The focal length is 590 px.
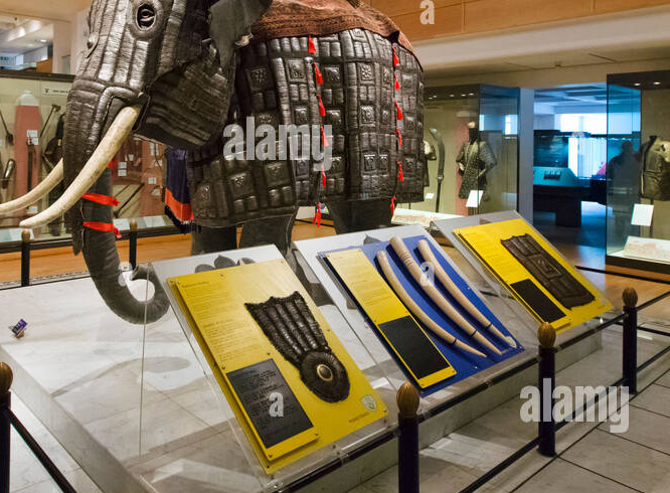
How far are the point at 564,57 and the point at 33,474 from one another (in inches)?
258

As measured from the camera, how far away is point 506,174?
316 inches

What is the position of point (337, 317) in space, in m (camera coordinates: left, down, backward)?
(0.00, 0.35, -3.06)

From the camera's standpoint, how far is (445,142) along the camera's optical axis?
26.5 ft

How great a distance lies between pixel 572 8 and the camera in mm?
5879

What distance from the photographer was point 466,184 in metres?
7.92

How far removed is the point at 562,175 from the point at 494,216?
576 centimetres

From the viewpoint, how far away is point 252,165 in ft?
7.25

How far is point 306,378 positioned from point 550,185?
7.60m

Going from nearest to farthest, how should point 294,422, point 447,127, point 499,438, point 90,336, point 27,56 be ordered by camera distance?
point 294,422, point 499,438, point 90,336, point 447,127, point 27,56

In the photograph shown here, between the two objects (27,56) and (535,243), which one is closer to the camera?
(535,243)

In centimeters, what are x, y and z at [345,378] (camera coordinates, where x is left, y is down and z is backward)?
(-2, 41, -191)

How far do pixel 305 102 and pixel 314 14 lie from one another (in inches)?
16.5

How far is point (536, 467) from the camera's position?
7.62 feet

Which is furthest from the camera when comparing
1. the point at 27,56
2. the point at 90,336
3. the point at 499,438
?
the point at 27,56

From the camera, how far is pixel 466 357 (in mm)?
2400

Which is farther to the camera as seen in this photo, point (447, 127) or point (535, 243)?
point (447, 127)

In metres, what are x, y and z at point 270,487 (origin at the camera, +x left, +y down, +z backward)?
(0.18, 0.63, -1.61)

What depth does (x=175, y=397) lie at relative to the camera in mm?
2271

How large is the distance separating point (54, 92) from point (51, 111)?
0.23 metres

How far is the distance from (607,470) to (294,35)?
200 centimetres

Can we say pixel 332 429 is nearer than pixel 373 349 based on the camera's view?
Yes

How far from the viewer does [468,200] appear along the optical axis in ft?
26.1
